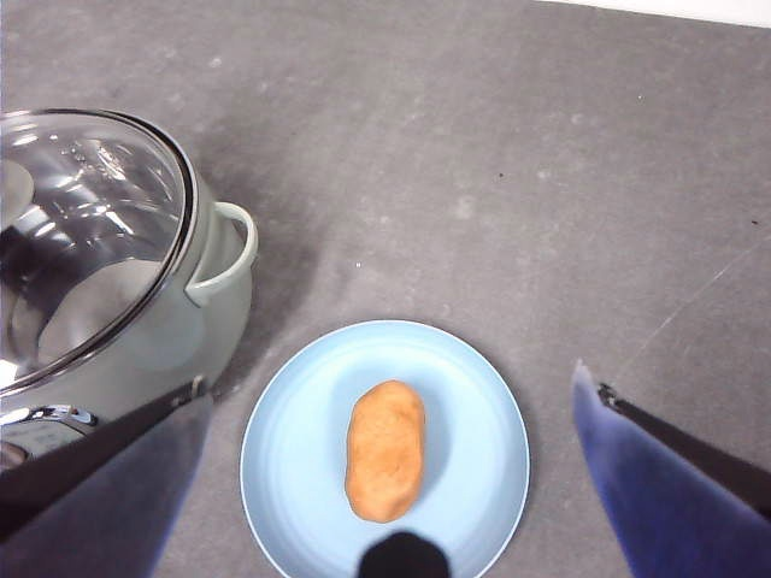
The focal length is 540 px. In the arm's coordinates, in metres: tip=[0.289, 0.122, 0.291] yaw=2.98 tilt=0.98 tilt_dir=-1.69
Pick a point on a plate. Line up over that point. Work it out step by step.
Plate: at (482, 423)
Spot straight below the gripper: (411, 564)
Gap right in the picture: about 0.053 m
Gap up in the picture: about 0.091 m
Picture right, in the arm's axes = (cos(yaw), sin(yaw)) = (cos(2.98), sin(2.98)) = (-0.987, 0.161)
Picture up, in the arm's axes = (-sin(yaw), cos(yaw)) = (-0.161, -0.987)
Move = gap right * picture right + gap up * picture up = 0.053 * (-0.987, 0.161) + 0.091 * (-0.161, -0.987) = (-0.067, -0.081) m
New position = tip + move = (0.289, 0.122) + (-0.067, -0.081) = (0.222, 0.041) m
Distance to move = sqrt((-0.067)^2 + (-0.081)^2) = 0.105 m
Lined up to begin with (within 0.02 m)? 0.105 >= 0.02, so no
